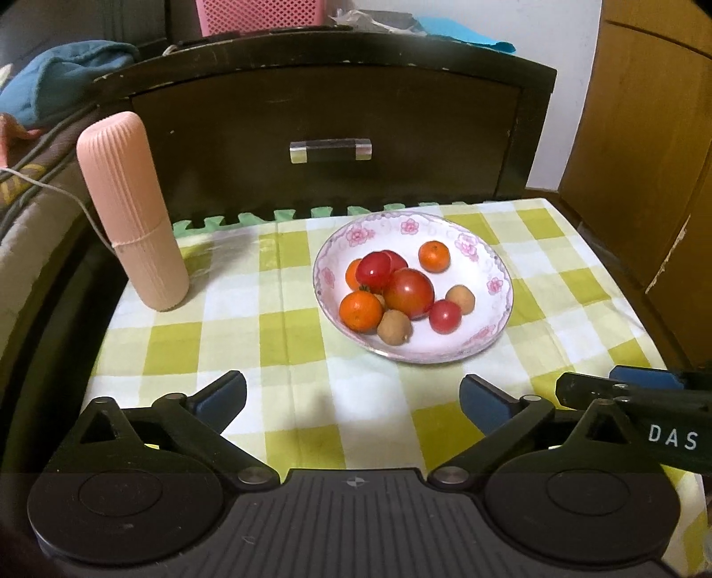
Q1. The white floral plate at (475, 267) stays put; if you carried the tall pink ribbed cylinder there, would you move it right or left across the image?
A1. Right.

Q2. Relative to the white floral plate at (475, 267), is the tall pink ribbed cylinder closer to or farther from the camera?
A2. Closer.

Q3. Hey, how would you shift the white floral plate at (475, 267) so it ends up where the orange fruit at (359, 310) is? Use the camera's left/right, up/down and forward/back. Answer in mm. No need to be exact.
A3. Left: 121mm, down: 41mm, back: 73mm.

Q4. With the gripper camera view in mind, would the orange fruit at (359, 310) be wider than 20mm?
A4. Yep.

